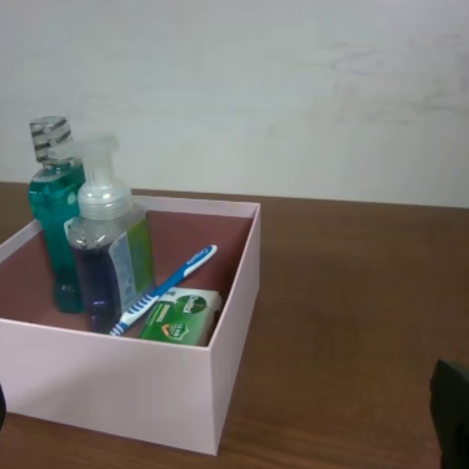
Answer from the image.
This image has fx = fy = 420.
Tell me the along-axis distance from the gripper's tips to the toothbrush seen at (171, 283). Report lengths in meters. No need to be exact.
About 0.26 m.

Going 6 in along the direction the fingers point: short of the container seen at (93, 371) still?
No.

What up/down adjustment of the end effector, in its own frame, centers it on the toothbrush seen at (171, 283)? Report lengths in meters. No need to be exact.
The up/down move of the end effector in its own frame that lines it up with the toothbrush seen at (171, 283) is 0.13 m down.

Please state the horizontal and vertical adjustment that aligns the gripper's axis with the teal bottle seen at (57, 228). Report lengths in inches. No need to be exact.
Aligning the claw with the teal bottle seen at (57, 228) in the gripper's frame takes 5 in to the left and 3 in down.

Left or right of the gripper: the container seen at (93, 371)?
Left, no doubt.

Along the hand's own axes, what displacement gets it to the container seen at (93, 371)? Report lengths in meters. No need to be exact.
Using the gripper's own axes, the move from the fingertips to the container seen at (93, 371) is 0.07 m to the left, 0.11 m down and 0.13 m forward.

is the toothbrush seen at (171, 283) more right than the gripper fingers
No.

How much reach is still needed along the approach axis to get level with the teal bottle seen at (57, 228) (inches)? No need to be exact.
Close to 10 in.

